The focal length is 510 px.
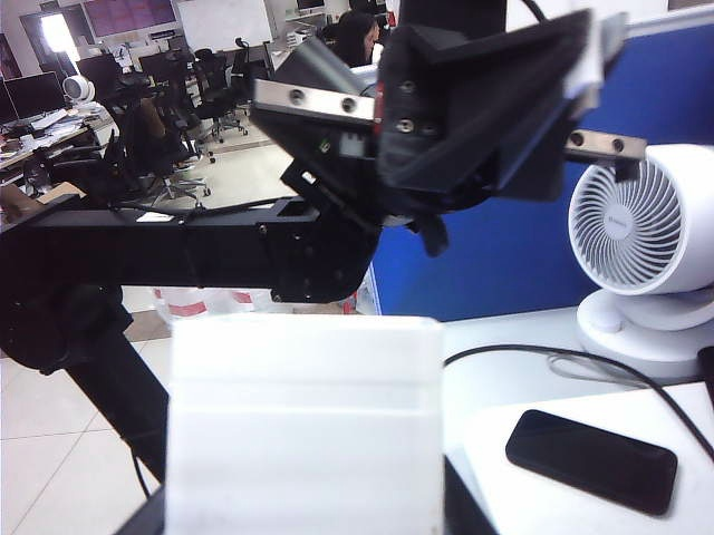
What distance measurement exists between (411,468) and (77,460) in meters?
2.412

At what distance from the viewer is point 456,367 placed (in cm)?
82.0

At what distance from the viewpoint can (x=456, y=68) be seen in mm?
179

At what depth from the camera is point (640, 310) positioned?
2.487ft

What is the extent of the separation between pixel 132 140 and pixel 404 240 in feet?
11.851

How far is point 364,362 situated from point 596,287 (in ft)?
2.952

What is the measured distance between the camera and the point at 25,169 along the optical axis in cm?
335.1

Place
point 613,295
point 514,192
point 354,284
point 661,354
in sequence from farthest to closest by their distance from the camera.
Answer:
point 613,295 → point 661,354 → point 354,284 → point 514,192

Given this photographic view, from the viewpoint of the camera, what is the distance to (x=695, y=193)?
0.596 metres

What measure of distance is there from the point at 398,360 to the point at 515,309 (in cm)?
88.0

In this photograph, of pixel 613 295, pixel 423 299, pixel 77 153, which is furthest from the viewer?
pixel 77 153

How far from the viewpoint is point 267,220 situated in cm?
32.0

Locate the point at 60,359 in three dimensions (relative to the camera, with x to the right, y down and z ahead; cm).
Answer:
(-23.6, 7.3, 39.8)

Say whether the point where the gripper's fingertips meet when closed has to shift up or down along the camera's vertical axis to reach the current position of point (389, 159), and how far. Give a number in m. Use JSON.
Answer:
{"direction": "up", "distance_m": 0.077}

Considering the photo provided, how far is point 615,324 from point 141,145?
4.043 meters

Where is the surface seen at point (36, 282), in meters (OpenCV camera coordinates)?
(-0.245, 0.012, 0.381)

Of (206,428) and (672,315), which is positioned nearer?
(206,428)

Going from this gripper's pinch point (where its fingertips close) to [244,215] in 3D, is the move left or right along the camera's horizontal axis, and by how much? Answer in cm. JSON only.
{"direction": "left", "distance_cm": 6.9}

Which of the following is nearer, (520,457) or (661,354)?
(520,457)

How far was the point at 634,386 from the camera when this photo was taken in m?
0.699

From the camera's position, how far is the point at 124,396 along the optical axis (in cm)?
44.1

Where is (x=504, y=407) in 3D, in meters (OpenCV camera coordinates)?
(0.183, 0.184, 0.659)

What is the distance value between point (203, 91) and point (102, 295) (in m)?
5.959

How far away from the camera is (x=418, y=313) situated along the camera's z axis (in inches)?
36.63

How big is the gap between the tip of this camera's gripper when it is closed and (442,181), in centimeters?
12.0

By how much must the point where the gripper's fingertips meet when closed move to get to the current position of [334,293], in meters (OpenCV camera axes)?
(-0.010, -0.020, 0.224)

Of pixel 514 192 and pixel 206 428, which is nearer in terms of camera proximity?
pixel 206 428
